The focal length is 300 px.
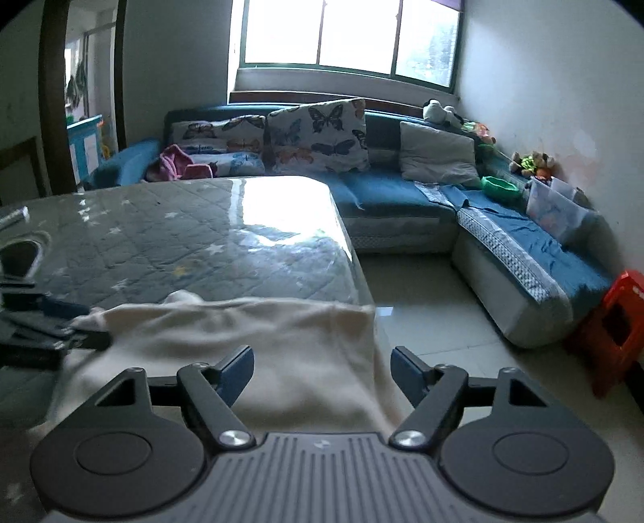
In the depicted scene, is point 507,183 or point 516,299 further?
point 507,183

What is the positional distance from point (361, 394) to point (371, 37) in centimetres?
284.5

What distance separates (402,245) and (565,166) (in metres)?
1.201

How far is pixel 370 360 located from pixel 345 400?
1.72 inches

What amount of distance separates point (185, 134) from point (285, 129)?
607 mm

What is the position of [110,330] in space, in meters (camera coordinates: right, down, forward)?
(-0.183, 0.044, 0.209)

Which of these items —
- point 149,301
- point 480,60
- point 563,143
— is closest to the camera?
point 149,301

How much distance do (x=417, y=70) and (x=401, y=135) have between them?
3.723 ft

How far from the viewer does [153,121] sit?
156.8 centimetres

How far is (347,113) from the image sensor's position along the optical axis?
1604 mm

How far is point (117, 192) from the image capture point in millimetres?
512

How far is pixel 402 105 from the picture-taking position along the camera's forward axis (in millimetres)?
2039

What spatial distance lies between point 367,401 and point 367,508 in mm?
151

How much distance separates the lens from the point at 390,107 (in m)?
2.035

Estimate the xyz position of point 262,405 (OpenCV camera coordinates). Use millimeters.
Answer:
(-38, 81, 177)

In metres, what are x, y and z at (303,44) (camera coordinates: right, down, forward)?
(-0.159, -1.984, 1.971)

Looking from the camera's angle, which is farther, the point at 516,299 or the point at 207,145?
the point at 207,145

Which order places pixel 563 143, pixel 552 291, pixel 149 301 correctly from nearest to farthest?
pixel 149 301 < pixel 552 291 < pixel 563 143

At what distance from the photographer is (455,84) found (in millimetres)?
2212

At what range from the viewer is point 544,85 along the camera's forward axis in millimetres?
1246

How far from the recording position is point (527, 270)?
1011 millimetres

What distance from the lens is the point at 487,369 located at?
1.029m

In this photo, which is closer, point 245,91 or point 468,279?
point 468,279
